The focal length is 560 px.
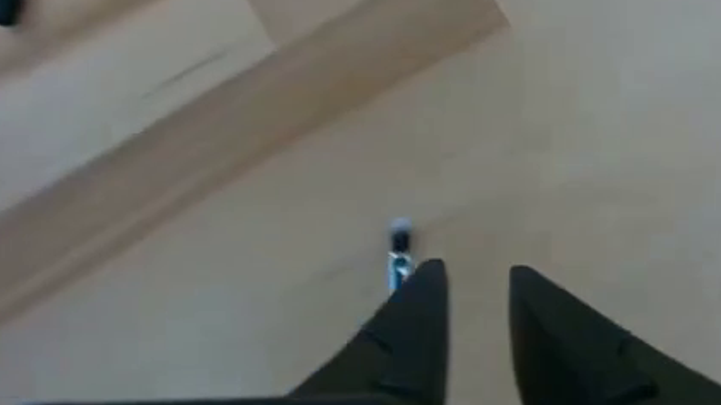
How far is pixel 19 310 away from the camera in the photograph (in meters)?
0.155

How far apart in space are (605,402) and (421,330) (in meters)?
0.026

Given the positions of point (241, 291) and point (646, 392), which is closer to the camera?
point (646, 392)

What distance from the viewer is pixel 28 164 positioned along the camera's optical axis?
0.495 feet

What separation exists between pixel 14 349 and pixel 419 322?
12.6 centimetres

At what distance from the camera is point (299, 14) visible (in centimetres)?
13.9

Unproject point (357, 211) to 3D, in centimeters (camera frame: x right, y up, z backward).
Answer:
(0.0, -0.2, -14.2)

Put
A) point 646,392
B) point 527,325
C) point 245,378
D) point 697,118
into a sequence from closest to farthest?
point 646,392, point 527,325, point 697,118, point 245,378

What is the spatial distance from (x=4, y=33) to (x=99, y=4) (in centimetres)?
2.5

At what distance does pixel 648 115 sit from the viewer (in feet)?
0.427

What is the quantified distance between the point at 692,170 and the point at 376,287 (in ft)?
0.282

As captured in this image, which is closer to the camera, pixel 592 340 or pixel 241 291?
pixel 592 340

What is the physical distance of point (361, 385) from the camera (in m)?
0.062

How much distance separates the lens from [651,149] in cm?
13.1

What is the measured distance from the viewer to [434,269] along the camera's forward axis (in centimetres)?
10.2

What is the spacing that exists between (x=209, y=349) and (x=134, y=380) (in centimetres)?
2.2

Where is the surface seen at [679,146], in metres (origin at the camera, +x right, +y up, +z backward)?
(0.080, 0.014, -0.130)

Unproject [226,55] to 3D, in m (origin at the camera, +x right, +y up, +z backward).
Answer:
(-0.033, 0.037, -0.142)

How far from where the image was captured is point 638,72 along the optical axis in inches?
5.10

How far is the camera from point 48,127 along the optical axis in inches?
5.88

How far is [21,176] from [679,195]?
167 mm

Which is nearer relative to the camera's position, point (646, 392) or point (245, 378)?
point (646, 392)

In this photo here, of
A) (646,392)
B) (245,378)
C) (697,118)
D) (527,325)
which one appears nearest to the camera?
(646,392)
